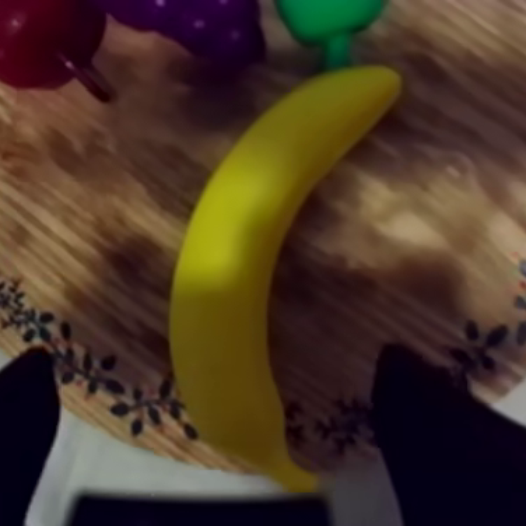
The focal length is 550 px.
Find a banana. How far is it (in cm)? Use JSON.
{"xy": [241, 266], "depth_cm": 16.5}
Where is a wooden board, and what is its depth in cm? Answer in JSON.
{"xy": [31, 175], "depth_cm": 21.4}
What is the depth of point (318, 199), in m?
0.190
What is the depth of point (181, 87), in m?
0.198
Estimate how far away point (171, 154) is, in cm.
20.1
